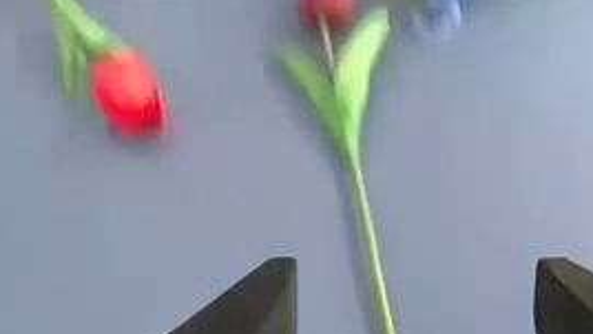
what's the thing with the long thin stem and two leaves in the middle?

It's a tulip.

What's the range from the camera to the spot at pixel (x=445, y=315) in centimetres? Number only.

31.6

What's the camera depth reading for the spot at pixel (x=461, y=200) in centimetres? Number only.

35.9

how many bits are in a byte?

Eight bits

What's the depth of the tulip stem at (x=377, y=279) in this frame in centimetres? Number only.

32.9

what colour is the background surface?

It's blue-grey.

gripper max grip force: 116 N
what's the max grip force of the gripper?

The gripper's max grip force is 116 N.

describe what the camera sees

Two red tulips with green stems and leaves lie on a plain blue-grey surface, with part of a blue object at the top edge and dark gripper fingers at the bottom.

